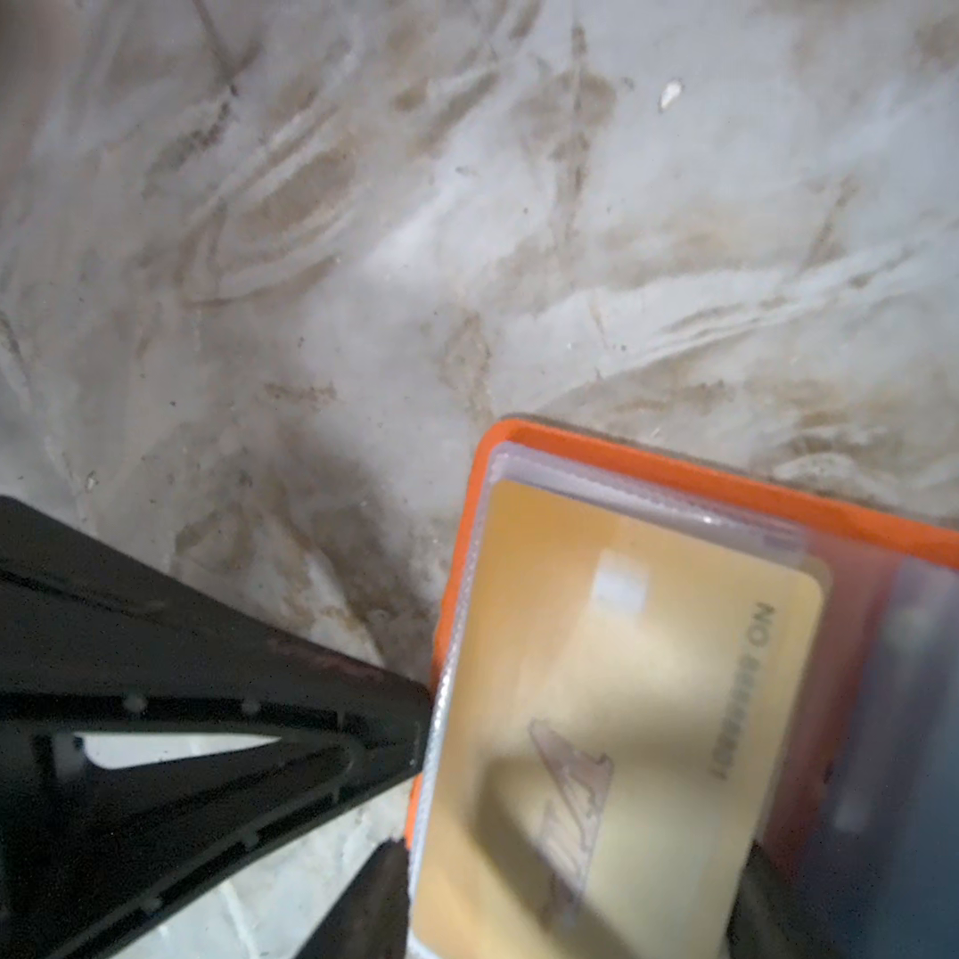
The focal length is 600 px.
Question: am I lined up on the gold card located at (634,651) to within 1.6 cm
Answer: Nope.

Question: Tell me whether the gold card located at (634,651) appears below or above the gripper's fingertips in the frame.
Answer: Above.

